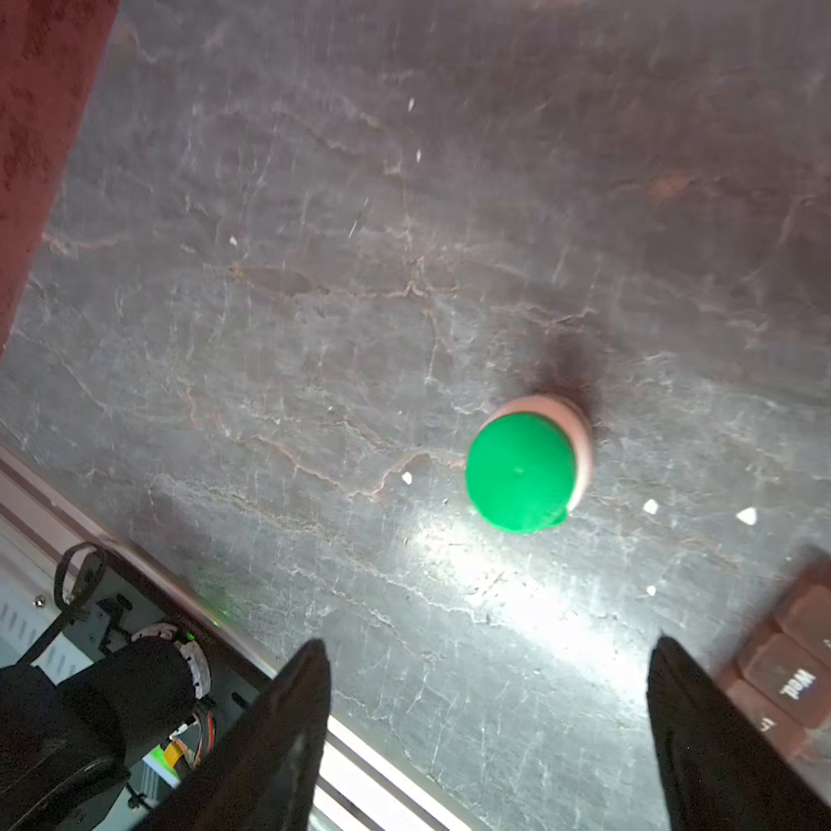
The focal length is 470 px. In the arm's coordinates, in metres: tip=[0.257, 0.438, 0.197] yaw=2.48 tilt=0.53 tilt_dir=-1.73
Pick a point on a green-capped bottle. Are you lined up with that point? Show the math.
Green-capped bottle: at (527, 465)
Spot straight below the gripper: (562, 495)
Offset right in the picture ~ -0.002 m
Offset up in the picture ~ 0.030 m
Picture right, in the arm's axes = (cos(yaw), sin(yaw)) = (cos(2.48), sin(2.48)) = (-0.789, 0.614)
Picture up, in the arm's axes = (-sin(yaw), cos(yaw)) = (-0.614, -0.789)
Move = offset right * picture right + offset up * picture up = -0.002 * (-0.789, 0.614) + 0.030 * (-0.614, -0.789) = (-0.017, -0.025) m
Goal = tip + move = (0.257, 0.438) + (-0.017, -0.025) = (0.240, 0.413) m
Length of the move = sqrt((-0.017)**2 + (-0.025)**2) = 0.030 m
Lined up (within 0.02 m)? 0.030 >= 0.02, so no
